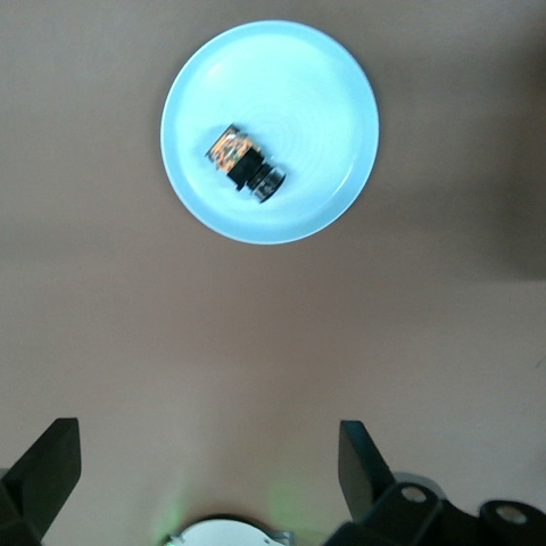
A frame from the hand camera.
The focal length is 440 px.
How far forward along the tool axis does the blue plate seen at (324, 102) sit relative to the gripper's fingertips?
22.7 centimeters
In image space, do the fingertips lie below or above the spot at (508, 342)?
Below
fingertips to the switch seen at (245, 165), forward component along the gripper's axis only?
22.4 centimeters
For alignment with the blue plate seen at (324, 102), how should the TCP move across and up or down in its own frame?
Right 8.5 centimeters; up 19.2 centimeters
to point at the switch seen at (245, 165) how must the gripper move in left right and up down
Right 1.7 centimeters; up 13.9 centimeters
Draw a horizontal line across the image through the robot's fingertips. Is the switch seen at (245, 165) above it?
Yes
